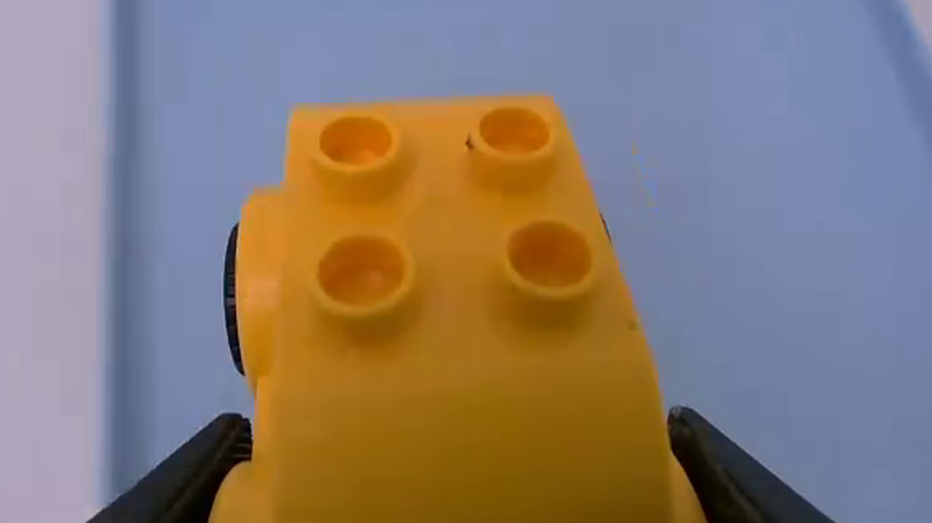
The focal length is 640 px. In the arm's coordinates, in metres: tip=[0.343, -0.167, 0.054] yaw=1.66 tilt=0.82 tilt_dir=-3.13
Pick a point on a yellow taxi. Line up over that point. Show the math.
Yellow taxi: at (468, 419)
Where the gripper would land: (456, 448)
Error right in the picture ~ -0.002 m
Error up in the picture ~ 0.002 m
Picture right, in the arm's axes = (cos(yaw), sin(yaw)) = (cos(1.66), sin(1.66)) = (-0.089, 0.996)
Picture up, in the arm's axes = (-sin(yaw), cos(yaw)) = (-0.996, -0.089)
Move = error right * picture right + error up * picture up = -0.002 * (-0.089, 0.996) + 0.002 * (-0.996, -0.089) = (-0.002, -0.002) m
Goal = tip + move = (0.343, -0.167) + (-0.002, -0.002) = (0.341, -0.169) m
Length of the move = sqrt((-0.002)**2 + (-0.002)**2) = 0.003 m
Lined up already (within 0.02 m)? 0.003 < 0.02, so yes
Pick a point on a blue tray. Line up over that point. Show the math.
Blue tray: at (742, 108)
Where the gripper would land: (456, 448)
Error right in the picture ~ 0.109 m
Error up in the picture ~ 0.114 m
Picture right, in the arm's axes = (cos(yaw), sin(yaw)) = (cos(1.66), sin(1.66)) = (-0.089, 0.996)
Picture up, in the arm's axes = (-sin(yaw), cos(yaw)) = (-0.996, -0.089)
Move = error right * picture right + error up * picture up = 0.109 * (-0.089, 0.996) + 0.114 * (-0.996, -0.089) = (-0.123, 0.098) m
Goal = tip + move = (0.343, -0.167) + (-0.123, 0.098) = (0.220, -0.069) m
Length of the move = sqrt((-0.123)**2 + 0.098**2) = 0.157 m
Lined up already (within 0.02 m)? 0.157 >= 0.02, so no
